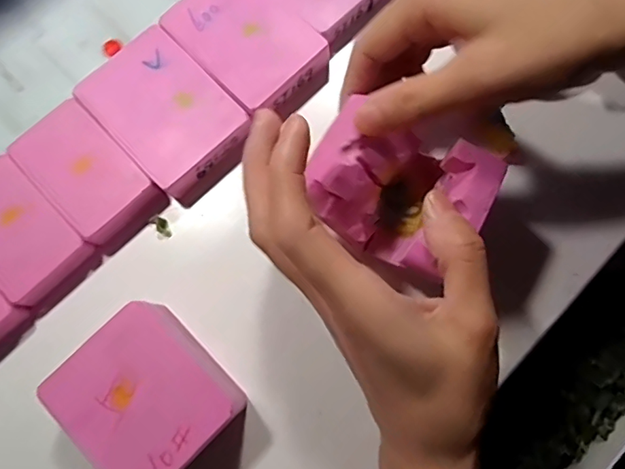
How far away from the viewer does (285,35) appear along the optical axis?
0.277 metres

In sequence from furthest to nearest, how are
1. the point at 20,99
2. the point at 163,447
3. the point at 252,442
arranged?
the point at 20,99 → the point at 252,442 → the point at 163,447

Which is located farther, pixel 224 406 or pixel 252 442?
pixel 252 442

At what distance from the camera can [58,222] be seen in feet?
0.882

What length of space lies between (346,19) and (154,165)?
0.133 metres

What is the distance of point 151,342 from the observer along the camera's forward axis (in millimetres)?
238

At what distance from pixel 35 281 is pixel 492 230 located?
0.233m

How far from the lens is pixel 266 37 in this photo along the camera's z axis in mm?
277

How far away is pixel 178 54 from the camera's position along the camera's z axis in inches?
10.86

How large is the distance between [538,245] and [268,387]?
0.518ft

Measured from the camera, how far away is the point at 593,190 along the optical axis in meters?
0.269

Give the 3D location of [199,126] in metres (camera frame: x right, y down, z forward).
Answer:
(-0.058, -0.057, 0.271)

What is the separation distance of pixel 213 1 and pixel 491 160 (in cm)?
17.9

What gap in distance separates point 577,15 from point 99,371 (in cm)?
23.7

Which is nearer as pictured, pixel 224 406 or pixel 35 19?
pixel 224 406

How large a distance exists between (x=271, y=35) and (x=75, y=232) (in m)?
0.144

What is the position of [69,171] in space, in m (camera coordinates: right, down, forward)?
(-0.123, -0.033, 0.272)

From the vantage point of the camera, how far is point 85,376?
23.6cm

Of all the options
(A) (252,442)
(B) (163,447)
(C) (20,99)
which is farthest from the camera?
(C) (20,99)

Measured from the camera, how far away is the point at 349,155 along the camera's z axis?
216 millimetres

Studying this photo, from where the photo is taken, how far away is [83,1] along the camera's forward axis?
0.302 m

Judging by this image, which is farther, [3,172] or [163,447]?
[3,172]

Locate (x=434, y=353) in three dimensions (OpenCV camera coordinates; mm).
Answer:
(44, 42, 185)
